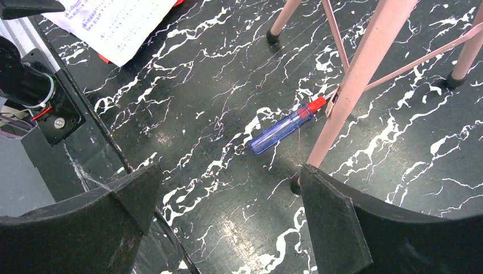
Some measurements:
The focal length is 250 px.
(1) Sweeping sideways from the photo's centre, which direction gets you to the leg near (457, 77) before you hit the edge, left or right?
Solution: right
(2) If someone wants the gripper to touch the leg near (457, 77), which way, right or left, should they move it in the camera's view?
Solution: right
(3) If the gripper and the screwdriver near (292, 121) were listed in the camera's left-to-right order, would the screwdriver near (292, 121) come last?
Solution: yes
